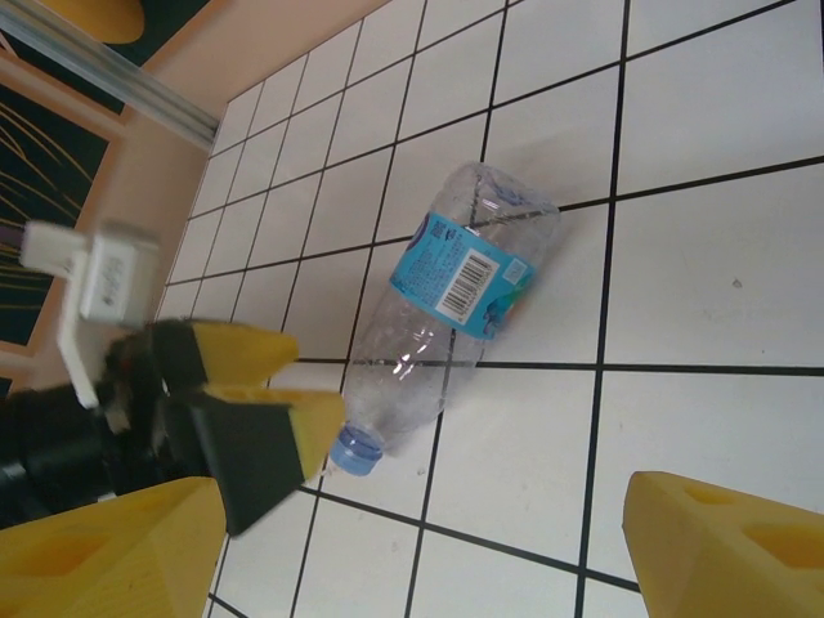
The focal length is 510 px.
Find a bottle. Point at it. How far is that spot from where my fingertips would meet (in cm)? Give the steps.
Where the fingertips would meet: at (422, 502), depth ≈ 9.3 cm
Bottle: at (470, 260), depth ≈ 26.4 cm
Ahead = object depth - fingertip depth = 26.4 - 9.3 = 17.1 cm
Right of the fingertips ≈ 2.8 cm
Down from the fingertips ≈ -6.2 cm
Distance = √(ahead² + right² + down²) = √(17.1² + 2.8² + (-6.2)²) = 18.4 cm
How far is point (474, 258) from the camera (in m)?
0.263
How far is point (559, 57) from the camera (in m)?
0.358
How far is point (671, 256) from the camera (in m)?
0.262
